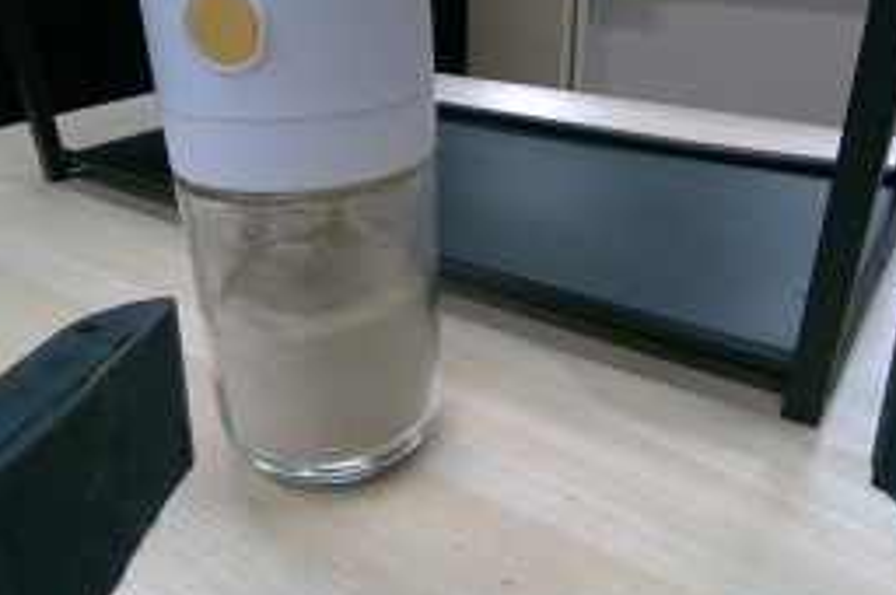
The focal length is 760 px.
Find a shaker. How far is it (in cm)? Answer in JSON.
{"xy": [285, 12], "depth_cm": 14.0}
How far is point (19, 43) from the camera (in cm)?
38.5
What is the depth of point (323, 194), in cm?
16.0
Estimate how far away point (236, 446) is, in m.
0.202
